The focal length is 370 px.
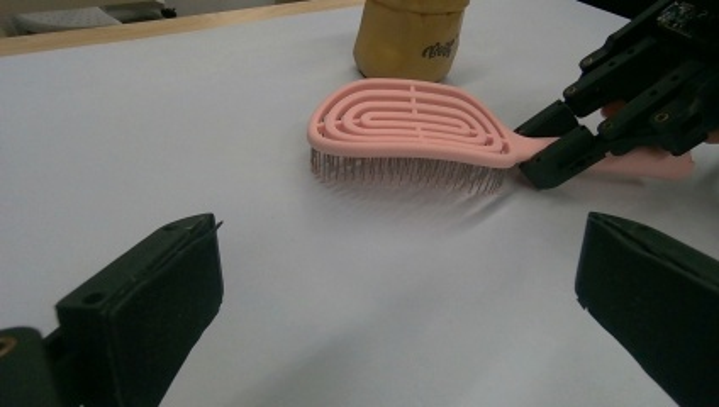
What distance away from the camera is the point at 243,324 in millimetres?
146

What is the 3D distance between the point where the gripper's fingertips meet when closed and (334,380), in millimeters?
64

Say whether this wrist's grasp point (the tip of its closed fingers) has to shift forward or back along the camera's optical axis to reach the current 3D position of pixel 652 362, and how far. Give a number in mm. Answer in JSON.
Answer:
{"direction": "back", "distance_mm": 46}

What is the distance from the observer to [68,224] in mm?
171

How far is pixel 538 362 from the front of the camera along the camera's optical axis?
147 mm

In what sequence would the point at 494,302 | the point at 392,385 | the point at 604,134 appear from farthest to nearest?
the point at 604,134
the point at 494,302
the point at 392,385

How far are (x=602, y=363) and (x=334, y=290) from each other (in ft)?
0.373

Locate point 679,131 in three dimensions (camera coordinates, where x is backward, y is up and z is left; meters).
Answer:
(-0.171, 0.034, -0.149)

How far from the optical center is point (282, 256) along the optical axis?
0.171m

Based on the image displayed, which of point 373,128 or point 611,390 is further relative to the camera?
point 373,128

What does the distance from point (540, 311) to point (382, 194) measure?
9.7 cm

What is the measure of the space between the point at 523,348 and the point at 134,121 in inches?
9.95

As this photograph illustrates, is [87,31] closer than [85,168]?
No

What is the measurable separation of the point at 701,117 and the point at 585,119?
131mm

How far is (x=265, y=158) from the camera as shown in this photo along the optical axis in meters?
0.220

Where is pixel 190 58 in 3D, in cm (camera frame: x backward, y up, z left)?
(-30.1, 12.0, 13.9)

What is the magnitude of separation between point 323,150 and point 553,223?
5.29 inches

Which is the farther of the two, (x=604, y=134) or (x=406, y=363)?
(x=604, y=134)

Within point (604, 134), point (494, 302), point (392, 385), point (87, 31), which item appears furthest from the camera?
point (87, 31)

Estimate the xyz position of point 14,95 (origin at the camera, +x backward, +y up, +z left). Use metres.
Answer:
(-0.240, 0.071, 0.227)

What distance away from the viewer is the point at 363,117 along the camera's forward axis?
8.05 inches

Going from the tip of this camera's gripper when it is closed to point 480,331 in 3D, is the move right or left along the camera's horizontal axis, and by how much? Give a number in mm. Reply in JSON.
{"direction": "right", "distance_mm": 41}

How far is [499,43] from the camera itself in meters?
0.397

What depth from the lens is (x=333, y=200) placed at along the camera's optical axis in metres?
0.201

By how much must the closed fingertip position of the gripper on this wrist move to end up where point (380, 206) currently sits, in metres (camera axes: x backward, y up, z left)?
(-0.088, 0.006, -0.002)

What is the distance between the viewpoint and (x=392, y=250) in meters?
0.181

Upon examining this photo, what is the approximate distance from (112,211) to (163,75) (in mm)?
143
